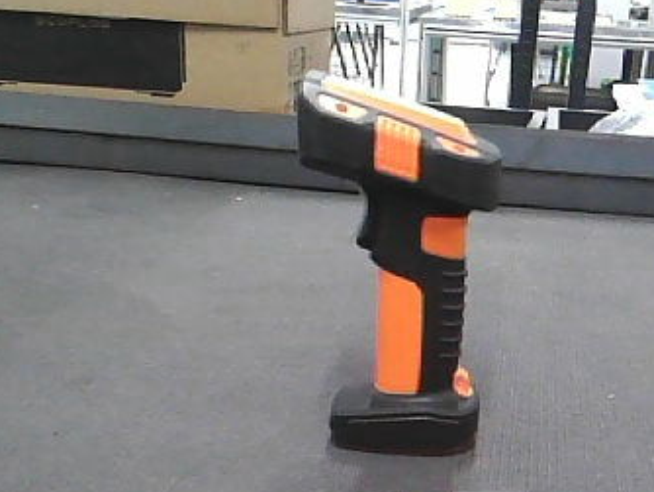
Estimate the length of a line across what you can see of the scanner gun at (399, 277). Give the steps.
Actual size ~ 17.7 cm
Opposite edges: (399, 100), (399, 453)
Size in the image = 453 - 100 = 353 px
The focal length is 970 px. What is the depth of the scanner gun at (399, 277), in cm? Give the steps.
Distance from the camera = focal length * actual size / size in the image = 970 * 17.7 / 353 = 48.6 cm
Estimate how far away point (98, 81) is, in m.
1.071
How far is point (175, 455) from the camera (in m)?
0.485
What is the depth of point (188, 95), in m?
1.068
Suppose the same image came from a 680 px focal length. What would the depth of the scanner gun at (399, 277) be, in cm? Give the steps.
Distance from the camera = focal length * actual size / size in the image = 680 * 17.7 / 353 = 34.1 cm
